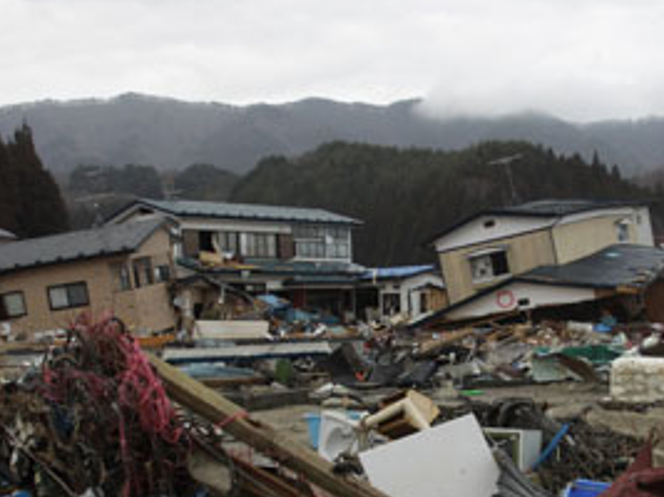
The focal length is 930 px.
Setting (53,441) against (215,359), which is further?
(215,359)

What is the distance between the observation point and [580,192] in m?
69.4

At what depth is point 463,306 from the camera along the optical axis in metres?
33.4

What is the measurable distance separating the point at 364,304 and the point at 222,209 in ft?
27.9

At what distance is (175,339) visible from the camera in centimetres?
2686

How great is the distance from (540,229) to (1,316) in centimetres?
2046

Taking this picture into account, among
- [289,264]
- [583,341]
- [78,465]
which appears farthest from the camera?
[289,264]

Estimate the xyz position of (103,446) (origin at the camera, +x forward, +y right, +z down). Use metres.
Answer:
(6.50, -1.56, 1.37)

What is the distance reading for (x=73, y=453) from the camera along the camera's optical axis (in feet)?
21.1

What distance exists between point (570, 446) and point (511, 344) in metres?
16.2

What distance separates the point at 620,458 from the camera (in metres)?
8.10

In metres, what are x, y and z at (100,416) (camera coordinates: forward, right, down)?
(6.48, -1.56, 1.16)

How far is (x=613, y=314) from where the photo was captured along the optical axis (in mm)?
29367

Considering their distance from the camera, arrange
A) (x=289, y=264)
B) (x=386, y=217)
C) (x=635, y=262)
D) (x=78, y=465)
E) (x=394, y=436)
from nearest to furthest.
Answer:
(x=78, y=465), (x=394, y=436), (x=635, y=262), (x=289, y=264), (x=386, y=217)

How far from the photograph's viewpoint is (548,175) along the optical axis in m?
71.4

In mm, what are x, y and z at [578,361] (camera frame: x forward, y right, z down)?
(17785, 4875, 2226)

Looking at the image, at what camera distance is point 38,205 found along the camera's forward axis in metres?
65.7

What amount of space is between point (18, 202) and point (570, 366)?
53247 mm

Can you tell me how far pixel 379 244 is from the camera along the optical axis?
71.5 m

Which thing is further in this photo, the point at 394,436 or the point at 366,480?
the point at 394,436

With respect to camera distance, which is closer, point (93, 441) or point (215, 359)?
point (93, 441)

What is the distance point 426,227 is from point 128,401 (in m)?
62.9

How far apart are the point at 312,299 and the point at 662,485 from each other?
3831 centimetres
